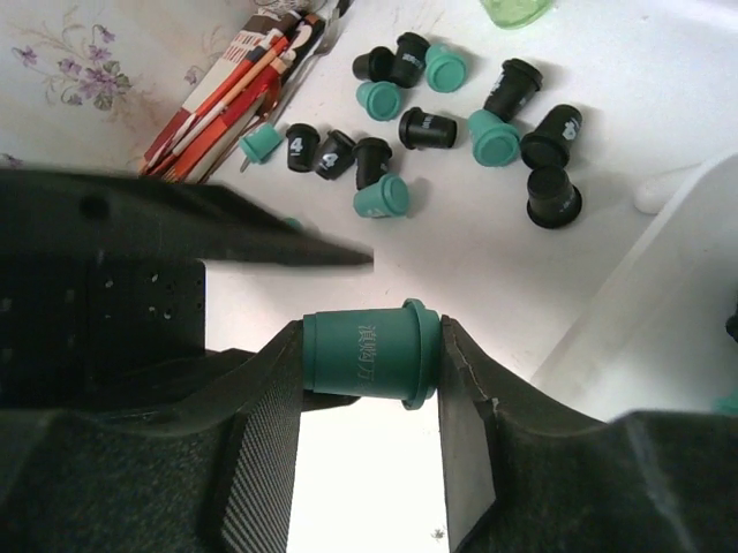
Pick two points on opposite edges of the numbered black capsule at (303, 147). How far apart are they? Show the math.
Physical span: about 4.9 cm
Endpoints: (303, 123), (303, 172)
Span in the image = 172 - 123 = 49 px
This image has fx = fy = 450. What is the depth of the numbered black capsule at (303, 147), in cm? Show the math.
Depth = focal length * physical span / span in the image = 450 * 4.9 / 49 = 45.0 cm
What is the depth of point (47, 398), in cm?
13.7
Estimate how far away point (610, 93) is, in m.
0.33
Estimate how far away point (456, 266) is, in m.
0.35
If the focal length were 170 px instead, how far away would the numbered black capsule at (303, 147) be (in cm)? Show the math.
Depth = focal length * physical span / span in the image = 170 * 4.9 / 49 = 17.0 cm
